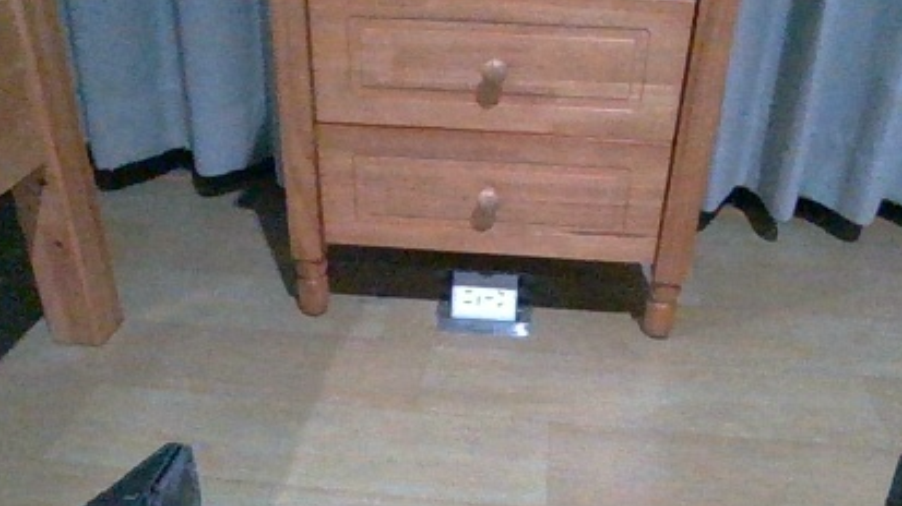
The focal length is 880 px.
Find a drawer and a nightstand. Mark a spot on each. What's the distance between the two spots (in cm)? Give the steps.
Drawer: at (411, 57), depth ~ 87.0 cm
Nightstand: at (503, 31), depth ~ 84.9 cm
Difference in the image plane ~ 9.3 cm
Depth difference = 87.0 - 84.9 = 2.1 cm
Distance = sqrt(difference in the image plane**2 + depth difference**2) = sqrt(9.3**2 + 2.1**2) = 9.5 cm
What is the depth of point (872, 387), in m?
0.97
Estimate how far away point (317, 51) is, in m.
0.88
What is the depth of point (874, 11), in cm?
108.5
